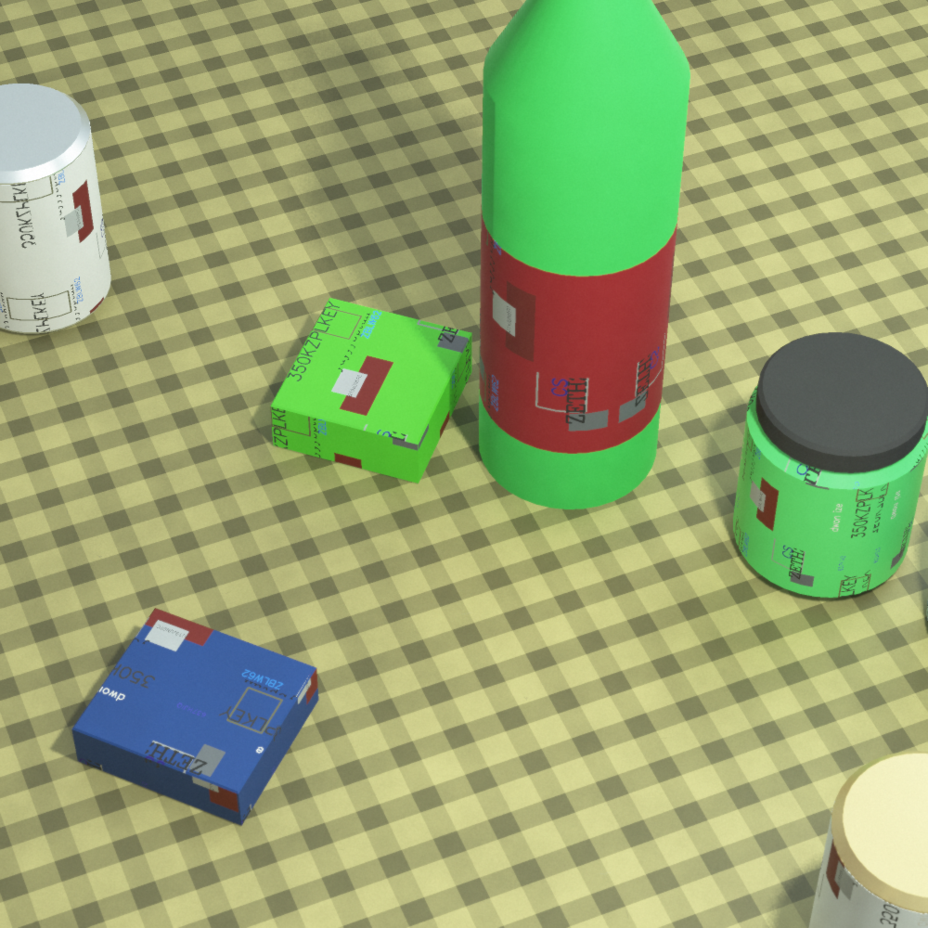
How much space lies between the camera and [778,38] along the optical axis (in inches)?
57.26

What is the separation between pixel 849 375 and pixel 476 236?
28.0 cm

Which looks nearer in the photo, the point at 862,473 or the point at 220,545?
the point at 862,473

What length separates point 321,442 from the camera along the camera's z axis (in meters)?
1.225

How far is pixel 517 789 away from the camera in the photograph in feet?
3.623

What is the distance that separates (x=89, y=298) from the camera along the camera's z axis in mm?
1287

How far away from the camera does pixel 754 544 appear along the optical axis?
3.837ft

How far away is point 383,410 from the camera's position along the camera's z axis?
3.987 ft

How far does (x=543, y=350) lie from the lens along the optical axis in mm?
1136

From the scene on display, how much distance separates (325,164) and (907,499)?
1.340 ft

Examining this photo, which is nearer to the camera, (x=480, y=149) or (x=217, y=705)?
(x=217, y=705)

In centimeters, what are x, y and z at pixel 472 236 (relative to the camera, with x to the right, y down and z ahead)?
(0.5, -12.1, 134.2)

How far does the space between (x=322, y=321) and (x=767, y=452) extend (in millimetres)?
253

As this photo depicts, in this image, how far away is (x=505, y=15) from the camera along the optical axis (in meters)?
1.468

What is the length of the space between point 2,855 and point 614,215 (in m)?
0.379

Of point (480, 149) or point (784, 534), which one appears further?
point (480, 149)

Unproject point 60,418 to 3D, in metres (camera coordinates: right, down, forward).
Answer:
(-0.200, -0.023, 1.252)
